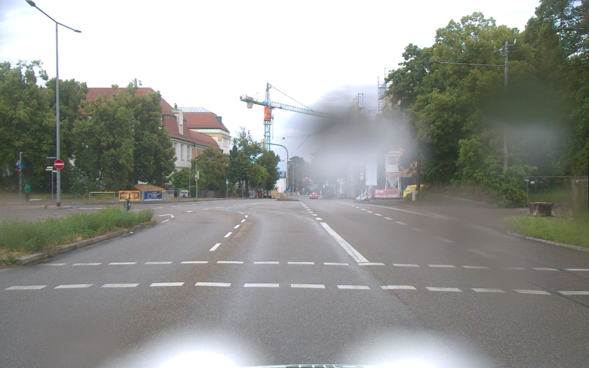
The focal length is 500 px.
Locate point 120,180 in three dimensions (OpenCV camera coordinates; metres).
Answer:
(-21.21, -0.11, 58.63)

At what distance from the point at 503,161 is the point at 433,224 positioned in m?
17.7

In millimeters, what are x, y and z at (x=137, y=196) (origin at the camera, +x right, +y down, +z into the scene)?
(-15075, 1330, 46061)

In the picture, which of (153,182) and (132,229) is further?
(153,182)

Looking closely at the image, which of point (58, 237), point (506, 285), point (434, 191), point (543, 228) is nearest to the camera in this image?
point (506, 285)

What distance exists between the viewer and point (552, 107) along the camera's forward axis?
2003cm

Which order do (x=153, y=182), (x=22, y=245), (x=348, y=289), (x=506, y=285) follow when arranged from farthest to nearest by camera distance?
(x=153, y=182) > (x=22, y=245) > (x=506, y=285) > (x=348, y=289)

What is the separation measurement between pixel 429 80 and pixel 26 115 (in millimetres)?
37282

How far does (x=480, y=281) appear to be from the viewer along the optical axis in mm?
8014

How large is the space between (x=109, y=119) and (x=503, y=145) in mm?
37615

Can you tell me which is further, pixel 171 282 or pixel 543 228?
pixel 543 228

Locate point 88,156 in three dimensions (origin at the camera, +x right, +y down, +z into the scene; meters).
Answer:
(-24.21, -2.64, 56.79)

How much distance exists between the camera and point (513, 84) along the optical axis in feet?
124

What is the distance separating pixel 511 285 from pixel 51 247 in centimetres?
940

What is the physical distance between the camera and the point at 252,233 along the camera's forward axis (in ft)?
50.4

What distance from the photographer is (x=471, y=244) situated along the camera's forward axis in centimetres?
1373

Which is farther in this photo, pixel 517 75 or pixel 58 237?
pixel 517 75

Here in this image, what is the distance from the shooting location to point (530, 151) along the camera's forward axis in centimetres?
4088

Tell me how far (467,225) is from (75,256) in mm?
14945

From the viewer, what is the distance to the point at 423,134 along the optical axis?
38255 millimetres

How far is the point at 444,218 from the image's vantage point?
23674 millimetres

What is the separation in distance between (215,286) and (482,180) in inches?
1204

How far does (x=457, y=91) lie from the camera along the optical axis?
3848 centimetres
